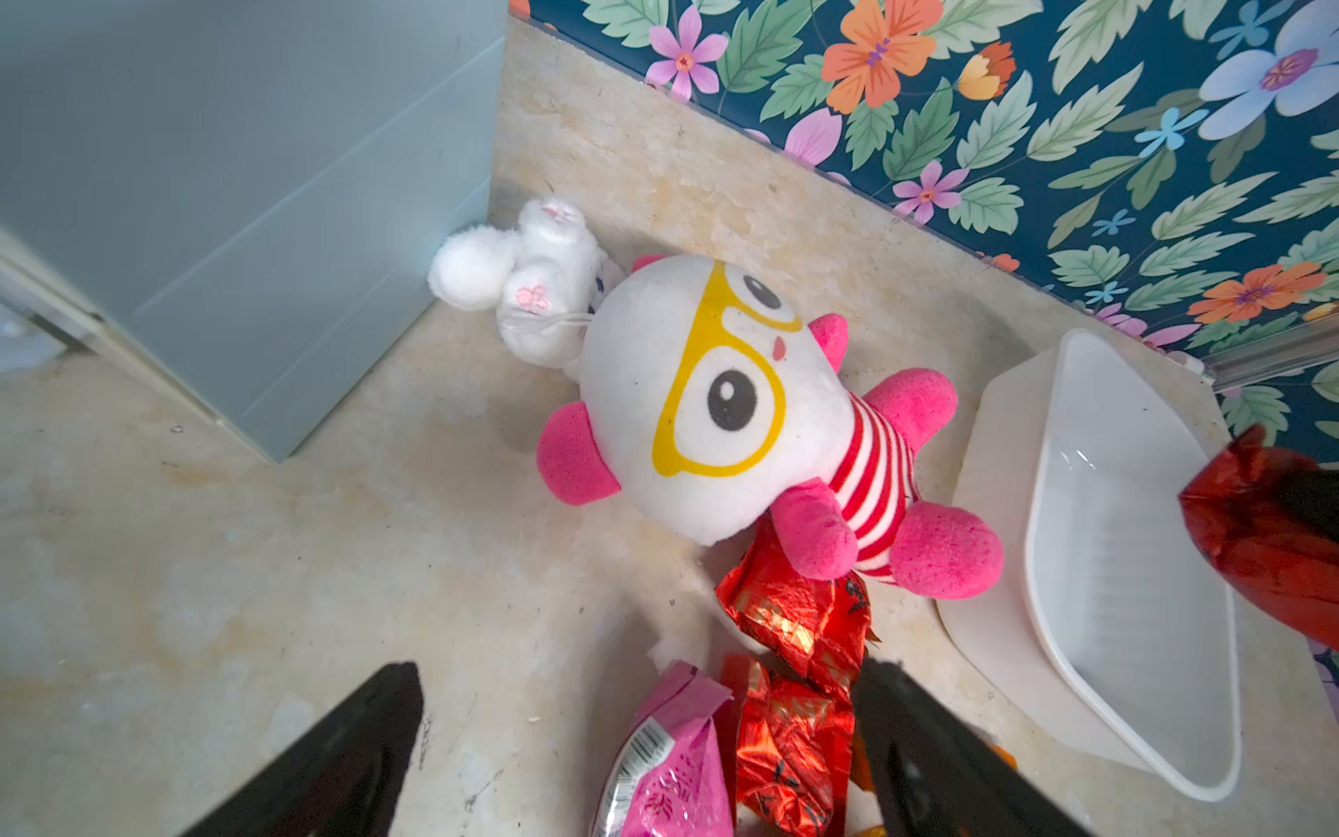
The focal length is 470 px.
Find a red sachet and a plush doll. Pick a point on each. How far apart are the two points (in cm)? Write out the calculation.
Red sachet: pixel (806, 617), depth ≈ 21.4 cm
Plush doll: pixel (537, 271), depth ≈ 19.8 cm
Offset across the image ≈ 18.7 cm
Depth offset = 21.4 - 19.8 = 1.6 cm
Total distance = √(offset across the image² + depth offset²) = √(18.7² + 1.6²) = 18.8 cm
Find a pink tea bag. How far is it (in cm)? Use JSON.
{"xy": [662, 797], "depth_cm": 16.8}
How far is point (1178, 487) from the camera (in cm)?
34.5
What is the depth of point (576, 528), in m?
0.220
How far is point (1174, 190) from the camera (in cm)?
40.1
